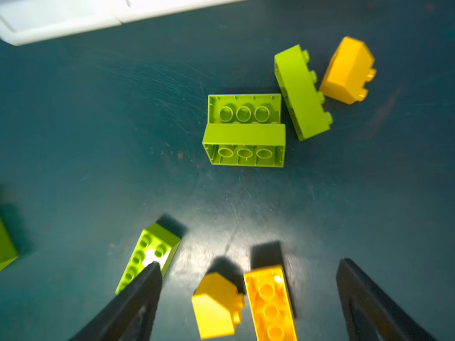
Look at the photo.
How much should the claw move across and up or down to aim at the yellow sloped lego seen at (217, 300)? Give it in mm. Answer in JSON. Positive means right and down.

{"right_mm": -23, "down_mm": 77}

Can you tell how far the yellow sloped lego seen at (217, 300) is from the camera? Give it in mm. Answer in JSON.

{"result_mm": 164}

